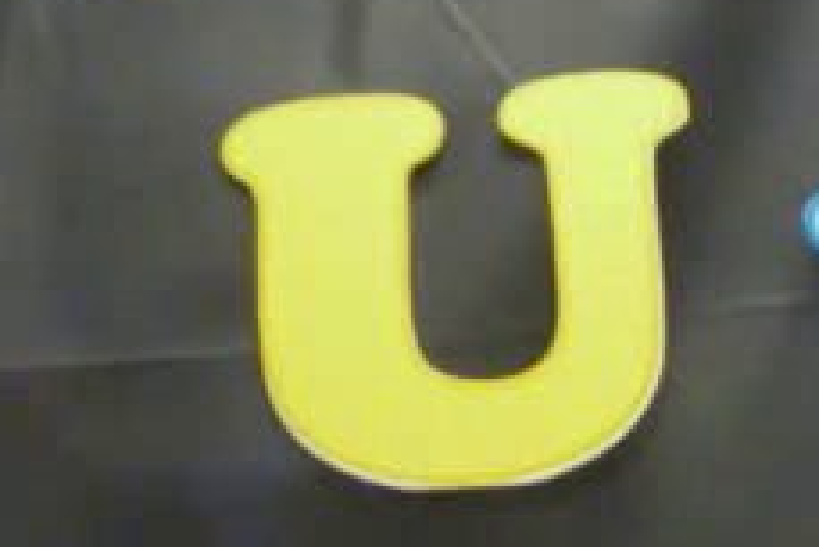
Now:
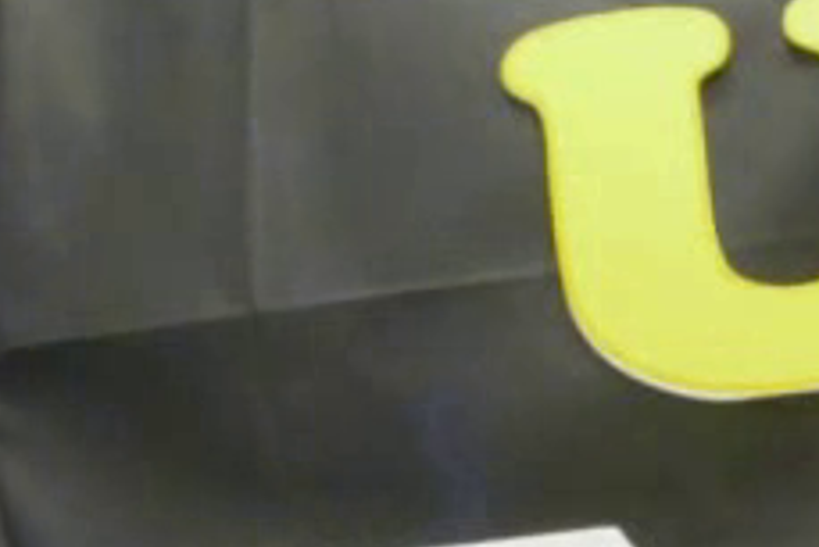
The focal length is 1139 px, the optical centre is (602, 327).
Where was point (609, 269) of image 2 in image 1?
[306, 354]
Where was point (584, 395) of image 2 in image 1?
[284, 472]
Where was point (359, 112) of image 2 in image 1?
[90, 179]
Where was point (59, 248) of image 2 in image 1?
out of view
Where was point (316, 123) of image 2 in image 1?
[50, 187]
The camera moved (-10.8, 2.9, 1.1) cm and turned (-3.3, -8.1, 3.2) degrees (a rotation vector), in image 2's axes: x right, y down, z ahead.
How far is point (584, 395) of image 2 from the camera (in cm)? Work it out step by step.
Same point in image 1: (284, 472)
Lens distortion: too large to triangulate
Depth ≈ 84.9 cm
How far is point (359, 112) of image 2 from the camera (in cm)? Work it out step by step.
Same point in image 1: (90, 179)
Lens distortion: too large to triangulate
Depth ≈ 90.3 cm
